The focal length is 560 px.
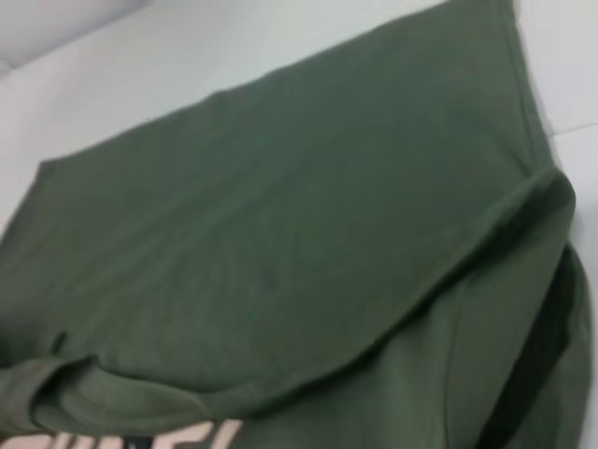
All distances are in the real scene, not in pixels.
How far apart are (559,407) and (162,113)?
1.625ft

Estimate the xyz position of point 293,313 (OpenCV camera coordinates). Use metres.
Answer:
(-0.006, 0.049, 0.319)

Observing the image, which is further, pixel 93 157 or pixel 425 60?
pixel 93 157

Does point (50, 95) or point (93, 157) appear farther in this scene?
point (50, 95)

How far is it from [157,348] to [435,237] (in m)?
0.181

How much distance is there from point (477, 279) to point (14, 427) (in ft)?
1.000

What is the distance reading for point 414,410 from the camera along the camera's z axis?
24.9cm

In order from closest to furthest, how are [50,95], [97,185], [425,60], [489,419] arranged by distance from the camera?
[489,419] < [425,60] < [97,185] < [50,95]

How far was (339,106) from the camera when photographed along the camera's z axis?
17.84 inches

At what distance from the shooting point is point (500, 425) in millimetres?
237

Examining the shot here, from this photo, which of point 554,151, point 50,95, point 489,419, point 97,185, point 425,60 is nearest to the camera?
point 489,419

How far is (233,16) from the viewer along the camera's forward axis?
718 millimetres

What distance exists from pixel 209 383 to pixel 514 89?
0.262m

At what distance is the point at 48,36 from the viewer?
1029 mm

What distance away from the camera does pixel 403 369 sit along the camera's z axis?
265 mm

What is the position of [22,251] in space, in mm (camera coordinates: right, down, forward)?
(-265, 22, 538)

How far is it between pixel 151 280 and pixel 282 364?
14.9 centimetres

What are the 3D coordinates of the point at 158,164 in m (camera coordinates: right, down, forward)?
(-0.136, -0.059, 0.531)

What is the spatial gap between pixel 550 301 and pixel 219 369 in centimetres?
17.5

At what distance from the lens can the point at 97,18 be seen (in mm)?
979

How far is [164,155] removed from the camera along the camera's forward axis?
537 millimetres

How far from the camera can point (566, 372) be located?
238mm

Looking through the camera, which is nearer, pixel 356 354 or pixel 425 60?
pixel 356 354
